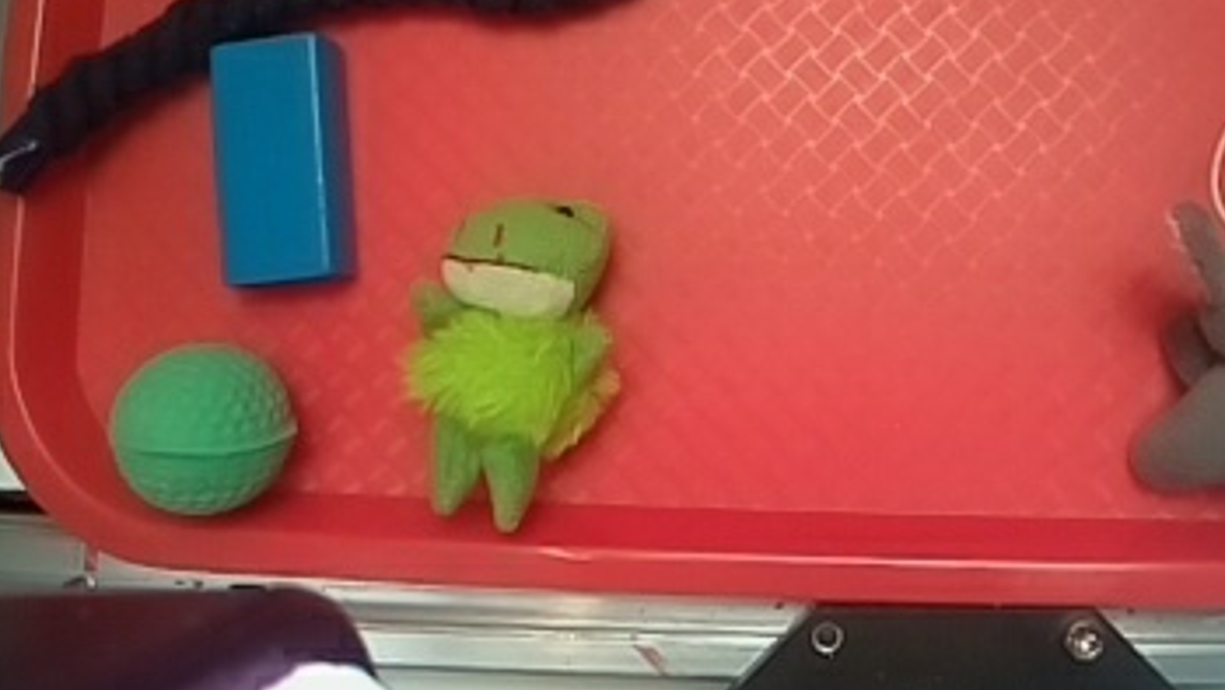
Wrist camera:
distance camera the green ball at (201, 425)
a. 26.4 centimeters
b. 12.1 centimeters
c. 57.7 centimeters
a
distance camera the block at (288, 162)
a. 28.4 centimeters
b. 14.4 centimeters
a
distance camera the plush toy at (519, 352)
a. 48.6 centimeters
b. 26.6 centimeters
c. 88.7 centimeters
b
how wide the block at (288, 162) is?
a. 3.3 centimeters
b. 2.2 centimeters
a
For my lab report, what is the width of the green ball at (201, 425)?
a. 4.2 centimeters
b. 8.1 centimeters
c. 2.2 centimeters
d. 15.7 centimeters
a
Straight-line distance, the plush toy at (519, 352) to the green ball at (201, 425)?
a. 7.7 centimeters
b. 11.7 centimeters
a
